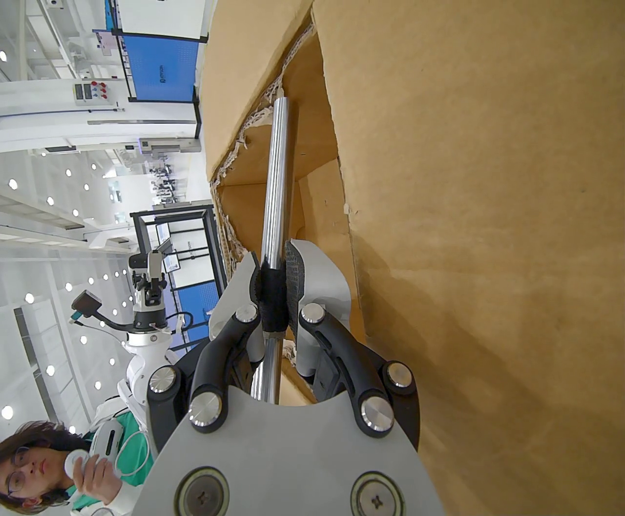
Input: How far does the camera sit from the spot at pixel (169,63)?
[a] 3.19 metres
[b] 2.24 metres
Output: a
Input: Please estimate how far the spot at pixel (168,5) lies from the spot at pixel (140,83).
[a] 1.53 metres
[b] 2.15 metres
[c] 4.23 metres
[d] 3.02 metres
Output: a
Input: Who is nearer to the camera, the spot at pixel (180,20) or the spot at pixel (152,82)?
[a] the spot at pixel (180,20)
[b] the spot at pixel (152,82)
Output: a
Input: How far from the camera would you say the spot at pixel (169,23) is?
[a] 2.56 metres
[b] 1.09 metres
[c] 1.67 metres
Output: a
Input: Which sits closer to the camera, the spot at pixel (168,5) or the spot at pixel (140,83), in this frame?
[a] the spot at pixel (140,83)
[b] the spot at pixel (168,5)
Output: b
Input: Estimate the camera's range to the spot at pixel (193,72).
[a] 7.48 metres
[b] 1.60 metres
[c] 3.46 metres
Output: c
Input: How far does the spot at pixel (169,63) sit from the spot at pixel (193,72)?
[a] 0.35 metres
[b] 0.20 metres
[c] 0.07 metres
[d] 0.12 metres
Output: a
